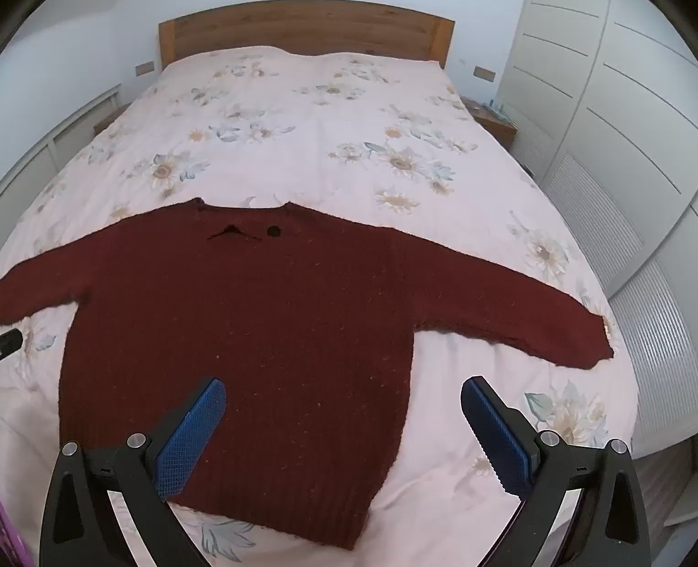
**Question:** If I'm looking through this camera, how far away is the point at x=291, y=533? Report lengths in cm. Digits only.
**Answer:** 18.8

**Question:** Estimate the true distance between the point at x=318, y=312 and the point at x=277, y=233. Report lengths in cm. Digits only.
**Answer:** 14.5

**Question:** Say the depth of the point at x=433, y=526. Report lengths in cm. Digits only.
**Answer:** 20.6

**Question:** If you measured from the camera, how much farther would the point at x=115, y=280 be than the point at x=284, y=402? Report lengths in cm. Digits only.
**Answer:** 4.4

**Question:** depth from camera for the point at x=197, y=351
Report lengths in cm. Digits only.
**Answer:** 28.4

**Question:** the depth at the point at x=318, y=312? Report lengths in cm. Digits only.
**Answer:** 33.6

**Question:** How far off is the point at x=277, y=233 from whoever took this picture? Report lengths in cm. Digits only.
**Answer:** 40.2

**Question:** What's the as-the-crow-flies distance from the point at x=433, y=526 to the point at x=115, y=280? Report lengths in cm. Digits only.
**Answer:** 53.1

